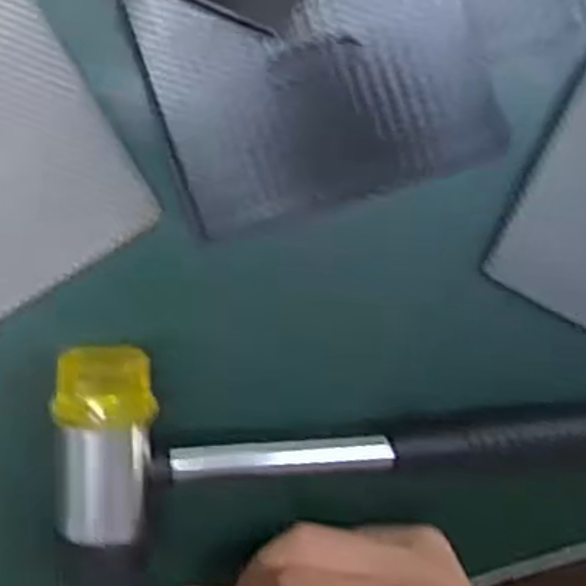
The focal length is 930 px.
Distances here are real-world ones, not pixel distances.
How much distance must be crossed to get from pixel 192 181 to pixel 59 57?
64 mm

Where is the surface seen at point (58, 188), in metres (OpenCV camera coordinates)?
(-0.082, -0.037, 0.313)

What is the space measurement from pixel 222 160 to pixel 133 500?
0.396ft

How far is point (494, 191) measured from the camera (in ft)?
1.165

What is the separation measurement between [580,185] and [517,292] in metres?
0.047

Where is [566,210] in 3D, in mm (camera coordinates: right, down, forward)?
(102, -33, 366)

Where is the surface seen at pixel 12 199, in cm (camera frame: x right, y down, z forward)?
(-9.8, -3.2, 31.0)

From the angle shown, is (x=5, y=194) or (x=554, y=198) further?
(x=554, y=198)

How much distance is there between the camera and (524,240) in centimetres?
36.5

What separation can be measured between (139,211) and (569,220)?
16.5 centimetres

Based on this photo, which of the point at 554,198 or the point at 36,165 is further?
the point at 554,198

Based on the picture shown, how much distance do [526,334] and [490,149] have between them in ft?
0.242

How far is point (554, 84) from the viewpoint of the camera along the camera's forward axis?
356 millimetres

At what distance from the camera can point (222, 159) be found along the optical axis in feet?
1.065

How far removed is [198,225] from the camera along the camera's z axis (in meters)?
0.331

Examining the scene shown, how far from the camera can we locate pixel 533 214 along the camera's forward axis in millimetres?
362

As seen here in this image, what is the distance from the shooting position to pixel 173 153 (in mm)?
323

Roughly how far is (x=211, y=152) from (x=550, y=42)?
13.1 cm

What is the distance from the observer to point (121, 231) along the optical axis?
1.059 feet

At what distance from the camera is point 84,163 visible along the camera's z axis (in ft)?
1.028

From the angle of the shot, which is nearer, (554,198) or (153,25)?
(153,25)
